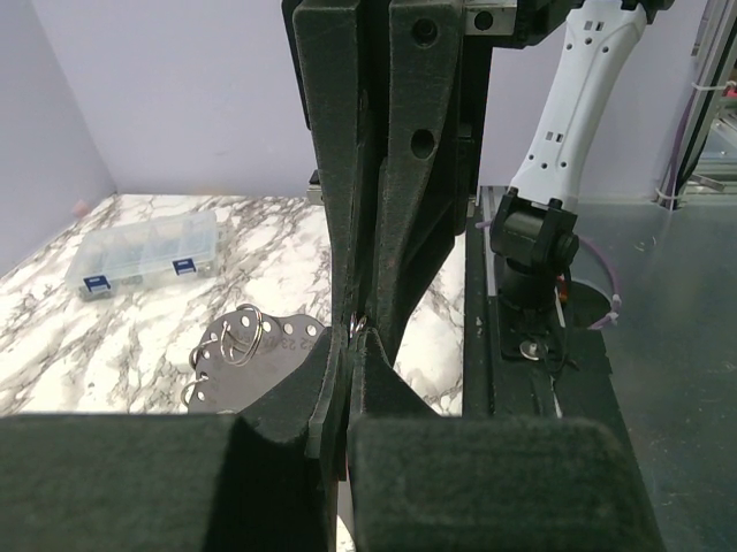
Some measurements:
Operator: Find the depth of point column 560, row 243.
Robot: 464 mm
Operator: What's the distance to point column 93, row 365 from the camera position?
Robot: 537 mm
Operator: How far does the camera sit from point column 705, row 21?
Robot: 608 mm
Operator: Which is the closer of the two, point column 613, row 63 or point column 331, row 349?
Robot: Point column 331, row 349
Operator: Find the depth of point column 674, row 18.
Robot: 610 mm
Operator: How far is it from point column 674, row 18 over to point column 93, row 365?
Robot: 880 mm
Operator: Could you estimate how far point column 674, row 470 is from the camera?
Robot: 390 mm
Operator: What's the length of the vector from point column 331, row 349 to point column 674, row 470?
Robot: 413 mm
